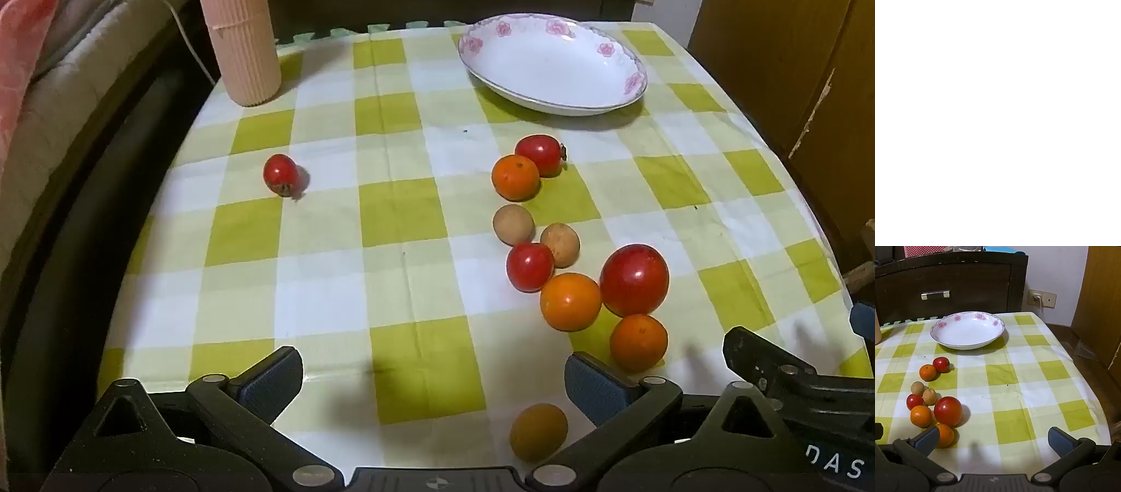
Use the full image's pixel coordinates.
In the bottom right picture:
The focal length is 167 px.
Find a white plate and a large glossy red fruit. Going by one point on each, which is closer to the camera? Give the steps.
White plate: pixel (968, 333), depth ≈ 40.8 cm
Large glossy red fruit: pixel (948, 411), depth ≈ 21.6 cm
Depths: 21.6 < 40.8
Closer to the camera: large glossy red fruit
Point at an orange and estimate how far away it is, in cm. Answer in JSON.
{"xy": [946, 435], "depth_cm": 20.2}
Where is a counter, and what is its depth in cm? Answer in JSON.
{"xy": [1037, 390], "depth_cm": 29.0}
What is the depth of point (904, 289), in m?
0.402
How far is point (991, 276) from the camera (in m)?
0.411
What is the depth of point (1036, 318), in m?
0.479
